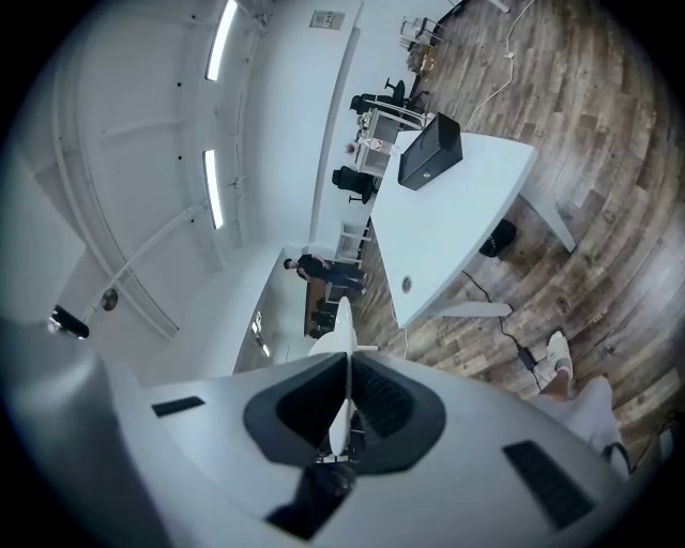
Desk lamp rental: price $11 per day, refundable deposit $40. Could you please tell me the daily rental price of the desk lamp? The desk lamp rents for $11 per day.
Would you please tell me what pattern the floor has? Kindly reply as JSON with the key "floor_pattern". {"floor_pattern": "wood-grain planks"}
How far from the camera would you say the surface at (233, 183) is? 8.1ft
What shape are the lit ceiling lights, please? Long, straight bars
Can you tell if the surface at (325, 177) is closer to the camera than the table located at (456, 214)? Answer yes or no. no
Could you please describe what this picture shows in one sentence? A fisheye view, turned on its side, shows a gripper in a white-walled room with a white table holding a black box, some office chairs, a person standing in the background, and part of another person's leg nearby.
